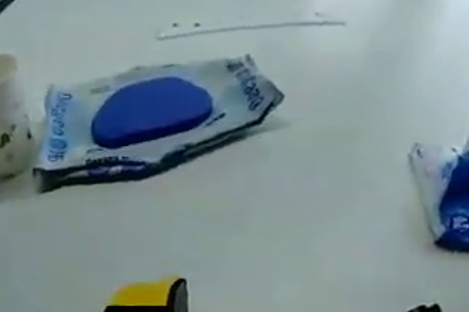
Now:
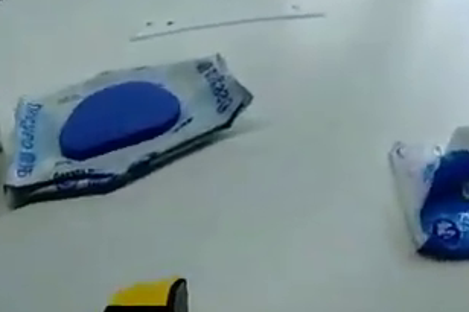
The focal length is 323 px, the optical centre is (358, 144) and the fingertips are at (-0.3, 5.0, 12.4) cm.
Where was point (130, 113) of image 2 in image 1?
[162, 106]
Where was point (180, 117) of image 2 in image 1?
[212, 113]
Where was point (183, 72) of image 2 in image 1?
[214, 70]
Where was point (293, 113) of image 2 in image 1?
[316, 115]
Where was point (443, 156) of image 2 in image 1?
[461, 155]
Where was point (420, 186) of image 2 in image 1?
[439, 183]
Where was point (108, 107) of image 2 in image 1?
[141, 99]
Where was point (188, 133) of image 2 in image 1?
[220, 127]
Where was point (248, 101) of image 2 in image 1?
[279, 100]
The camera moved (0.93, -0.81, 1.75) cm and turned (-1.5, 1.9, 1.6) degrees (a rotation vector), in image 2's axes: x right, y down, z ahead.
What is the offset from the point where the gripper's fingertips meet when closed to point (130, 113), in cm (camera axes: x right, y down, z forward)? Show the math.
Same point in image 1: (162, 106)
Lens distortion: too large to triangulate
Depth by eye ≈ 21.0 cm
Right of the camera ≈ -18.2 cm
Down from the camera ≈ -2.5 cm
From the fingertips = (right, down, depth) - fingertips = (-18.2, -2.5, 21.0) - (-0.3, 5.0, 12.4) = (-17.9, -7.5, 8.6) cm
If I closed now, would that point be between the fingertips? no
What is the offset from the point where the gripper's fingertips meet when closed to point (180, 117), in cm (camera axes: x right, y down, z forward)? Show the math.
Same point in image 1: (212, 113)
Lens distortion: too large to triangulate
Depth by eye ≈ 23.0 cm
Right of the camera ≈ -14.2 cm
Down from the camera ≈ -2.2 cm
From the fingertips = (right, down, depth) - fingertips = (-14.2, -2.2, 23.0) - (-0.3, 5.0, 12.4) = (-13.9, -7.2, 10.6) cm
If I closed now, would that point be between the fingertips? no
